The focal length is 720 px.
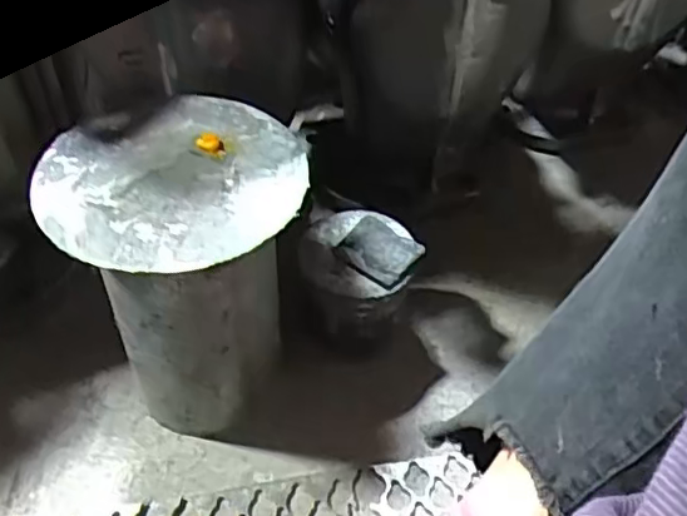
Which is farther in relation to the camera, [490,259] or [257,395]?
[490,259]

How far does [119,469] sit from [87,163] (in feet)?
0.749

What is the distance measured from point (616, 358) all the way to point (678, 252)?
0.058m

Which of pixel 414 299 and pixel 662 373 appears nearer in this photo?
pixel 662 373

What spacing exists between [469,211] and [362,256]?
19.0cm

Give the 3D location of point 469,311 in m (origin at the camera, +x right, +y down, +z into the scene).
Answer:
(0.109, 0.046, 0.627)

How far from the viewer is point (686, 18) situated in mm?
674

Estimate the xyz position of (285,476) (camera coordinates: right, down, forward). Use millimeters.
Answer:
(-42, 157, 519)

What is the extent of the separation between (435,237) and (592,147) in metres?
0.198

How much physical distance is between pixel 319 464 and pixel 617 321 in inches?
10.55

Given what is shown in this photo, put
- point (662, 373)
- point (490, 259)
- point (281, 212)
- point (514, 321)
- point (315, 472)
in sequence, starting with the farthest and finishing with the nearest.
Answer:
1. point (490, 259)
2. point (514, 321)
3. point (315, 472)
4. point (281, 212)
5. point (662, 373)

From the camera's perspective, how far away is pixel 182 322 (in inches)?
17.25

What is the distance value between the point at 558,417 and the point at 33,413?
39.0 cm

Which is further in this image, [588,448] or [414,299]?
[414,299]

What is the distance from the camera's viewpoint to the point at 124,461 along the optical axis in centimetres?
52.5

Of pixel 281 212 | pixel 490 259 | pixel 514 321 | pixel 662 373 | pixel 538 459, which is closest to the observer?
pixel 662 373

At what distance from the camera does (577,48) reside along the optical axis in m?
0.699

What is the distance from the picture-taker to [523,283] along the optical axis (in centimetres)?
67.2

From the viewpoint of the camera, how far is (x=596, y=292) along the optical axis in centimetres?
36.7

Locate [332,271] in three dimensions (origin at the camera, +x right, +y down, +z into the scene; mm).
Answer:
(-8, 10, 536)

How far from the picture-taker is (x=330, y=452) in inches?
21.16

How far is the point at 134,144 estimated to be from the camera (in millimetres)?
440

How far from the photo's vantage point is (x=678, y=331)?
12.43 inches
